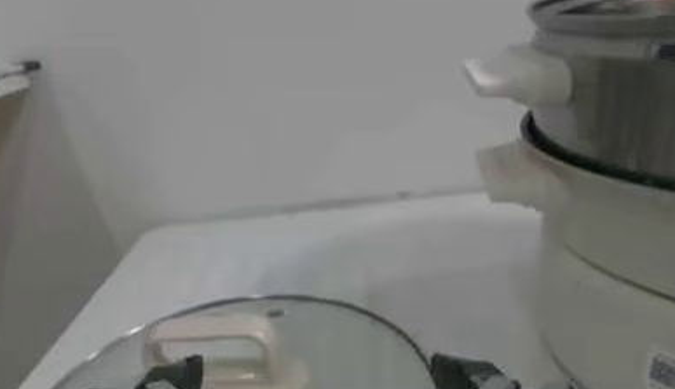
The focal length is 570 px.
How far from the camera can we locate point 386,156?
67.8cm

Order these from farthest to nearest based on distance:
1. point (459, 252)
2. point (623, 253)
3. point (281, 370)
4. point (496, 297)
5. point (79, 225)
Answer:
point (79, 225) → point (459, 252) → point (496, 297) → point (281, 370) → point (623, 253)

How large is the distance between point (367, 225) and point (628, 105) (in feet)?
1.256

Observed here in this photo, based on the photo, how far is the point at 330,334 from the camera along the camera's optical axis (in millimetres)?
436

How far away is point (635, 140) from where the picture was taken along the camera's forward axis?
0.892 feet

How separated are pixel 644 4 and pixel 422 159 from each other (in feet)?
0.965

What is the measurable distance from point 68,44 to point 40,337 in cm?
40.3

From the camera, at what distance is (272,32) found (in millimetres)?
636

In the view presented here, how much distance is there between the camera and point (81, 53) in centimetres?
64.4

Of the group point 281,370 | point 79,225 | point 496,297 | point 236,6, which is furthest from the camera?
point 79,225

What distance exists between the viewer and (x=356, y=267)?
542 mm

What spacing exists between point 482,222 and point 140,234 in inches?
16.32

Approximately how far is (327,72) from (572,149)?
380 mm

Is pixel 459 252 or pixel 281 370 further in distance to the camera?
pixel 459 252

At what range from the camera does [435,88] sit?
652 millimetres

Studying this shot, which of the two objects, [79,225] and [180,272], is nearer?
[180,272]

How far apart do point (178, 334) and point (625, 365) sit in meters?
0.250

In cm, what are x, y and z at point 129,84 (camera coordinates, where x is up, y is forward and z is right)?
(12.7, 65.5, -24.2)

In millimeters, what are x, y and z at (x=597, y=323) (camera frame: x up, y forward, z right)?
(-71, 320, 141)

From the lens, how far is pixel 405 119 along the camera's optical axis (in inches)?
26.14

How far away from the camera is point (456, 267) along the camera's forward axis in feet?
1.708

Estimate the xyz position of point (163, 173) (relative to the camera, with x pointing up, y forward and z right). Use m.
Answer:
(0.025, 0.687, -0.214)
